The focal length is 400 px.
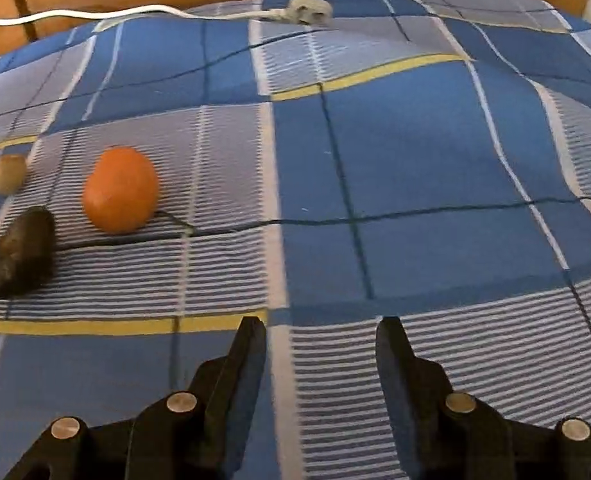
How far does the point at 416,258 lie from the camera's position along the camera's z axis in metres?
0.16

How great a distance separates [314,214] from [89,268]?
0.361 ft

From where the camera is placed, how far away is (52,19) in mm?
358

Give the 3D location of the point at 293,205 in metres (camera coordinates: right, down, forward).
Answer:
(-0.001, -0.016, 0.185)

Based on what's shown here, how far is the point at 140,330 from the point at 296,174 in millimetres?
106

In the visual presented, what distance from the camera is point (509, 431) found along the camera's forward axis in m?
0.06

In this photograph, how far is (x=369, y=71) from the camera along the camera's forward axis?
0.748 ft

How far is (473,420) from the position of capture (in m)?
0.07

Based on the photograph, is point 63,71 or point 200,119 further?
point 63,71

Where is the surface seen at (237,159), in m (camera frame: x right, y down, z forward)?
(-0.031, -0.043, 0.207)

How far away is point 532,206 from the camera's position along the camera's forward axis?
17.6 cm

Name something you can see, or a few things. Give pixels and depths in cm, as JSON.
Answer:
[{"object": "tangerine", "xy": [120, 190], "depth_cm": 16.1}, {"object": "checked bedspread", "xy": [457, 172], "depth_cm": 19.3}]

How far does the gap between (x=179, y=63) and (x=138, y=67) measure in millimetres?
40

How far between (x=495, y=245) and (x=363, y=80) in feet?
0.43

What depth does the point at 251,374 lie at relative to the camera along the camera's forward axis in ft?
0.31

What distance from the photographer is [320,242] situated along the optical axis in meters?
0.17

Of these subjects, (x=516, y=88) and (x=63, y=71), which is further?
(x=63, y=71)

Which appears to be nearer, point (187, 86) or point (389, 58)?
point (389, 58)
